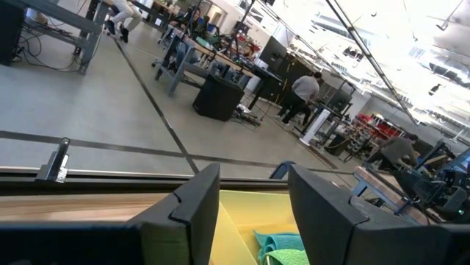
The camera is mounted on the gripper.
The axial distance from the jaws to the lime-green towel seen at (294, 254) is 133 millimetres.
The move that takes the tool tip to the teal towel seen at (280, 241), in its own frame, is 54 millimetres right, 215 millimetres down and 182 millimetres forward.
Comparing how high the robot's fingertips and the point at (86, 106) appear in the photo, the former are lower.
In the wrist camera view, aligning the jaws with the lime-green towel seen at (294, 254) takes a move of 62 millimetres right and 188 millimetres down.
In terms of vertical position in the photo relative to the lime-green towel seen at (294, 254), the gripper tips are further up.
